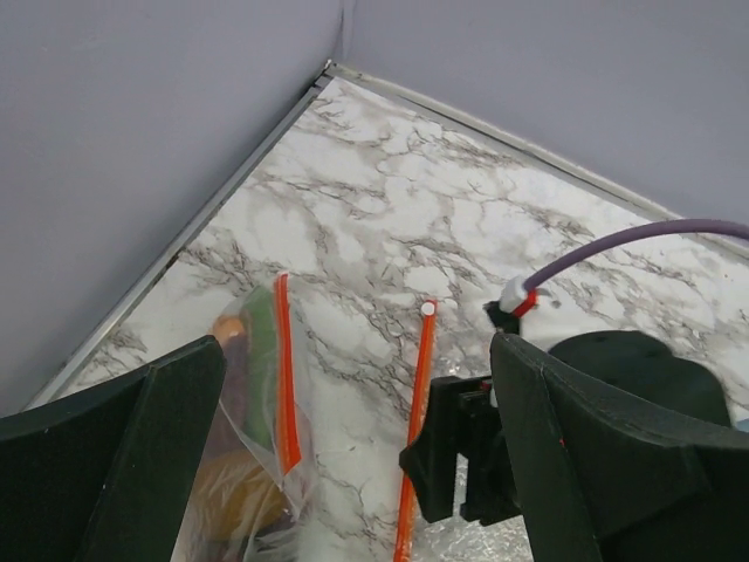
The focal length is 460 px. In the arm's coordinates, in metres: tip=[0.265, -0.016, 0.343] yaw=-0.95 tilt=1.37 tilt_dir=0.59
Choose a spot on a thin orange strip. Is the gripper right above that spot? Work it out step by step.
Thin orange strip: pixel (406, 512)
Where the gripper would land: (329, 469)
Offset right in the image ≈ 0.073 m
Offset up in the image ≈ -0.039 m
Image right, in the arm's axes = (cos(yaw), sin(yaw)) = (cos(-0.95), sin(-0.95)) = (0.582, -0.813)
Image up, in the arm's axes = (-sin(yaw), cos(yaw)) = (0.813, 0.582)
Move = offset right * image right + offset up * image up = 0.073 * (0.582, -0.813) + (-0.039) * (0.813, 0.582) = (0.011, -0.082) m
Goal = tip + move = (0.265, -0.016) + (0.011, -0.082) = (0.276, -0.098) m
Length of the move = sqrt(0.011^2 + (-0.082)^2) = 0.083 m
Lined up (within 0.02 m)? 0.083 >= 0.02, so no
